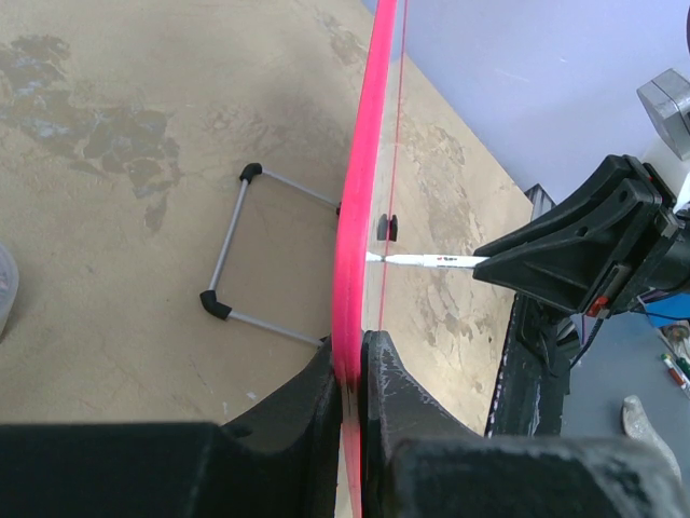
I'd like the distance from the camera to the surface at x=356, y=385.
10.7 cm
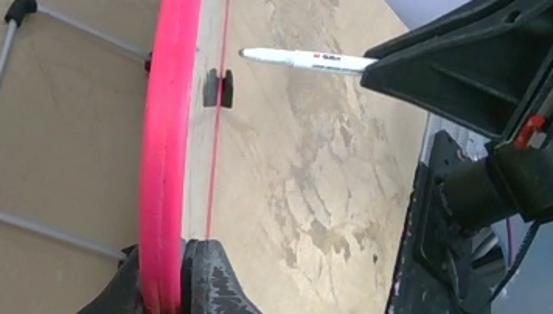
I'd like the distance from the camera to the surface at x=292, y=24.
64.7 cm
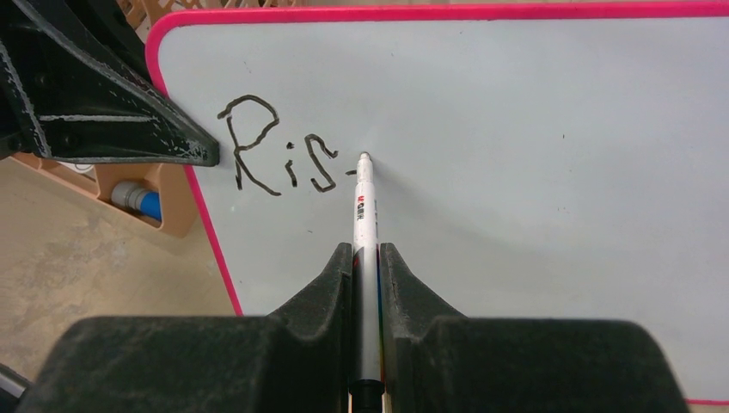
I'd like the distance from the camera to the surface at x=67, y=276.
40.5 cm
